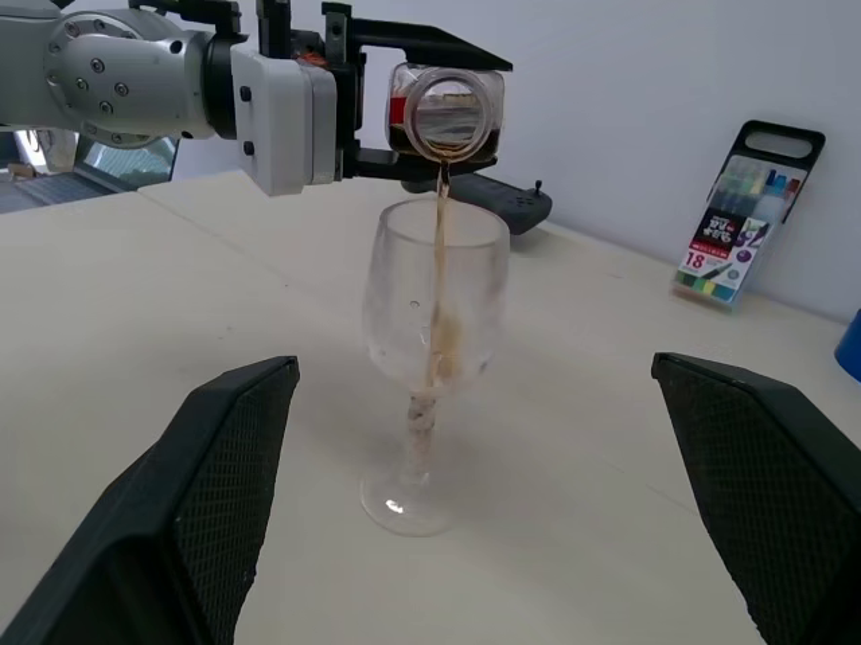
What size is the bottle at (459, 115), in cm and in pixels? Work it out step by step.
True span ≈ 5.2 cm
Edge pixels: (388, 109), (501, 120)
Span in pixels = √((501 - 388)² + (120 - 109)²) = 114 px
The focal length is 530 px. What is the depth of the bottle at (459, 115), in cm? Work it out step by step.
Depth = focal length · true span / span in pixels = 530 · 5.2 / 114 = 24.2 cm
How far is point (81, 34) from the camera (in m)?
0.223
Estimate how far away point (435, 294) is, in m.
0.221
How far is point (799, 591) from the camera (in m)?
0.064
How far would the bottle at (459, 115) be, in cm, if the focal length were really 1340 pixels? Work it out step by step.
Depth = focal length · true span / span in pixels = 1340 · 5.2 / 114 = 61.1 cm
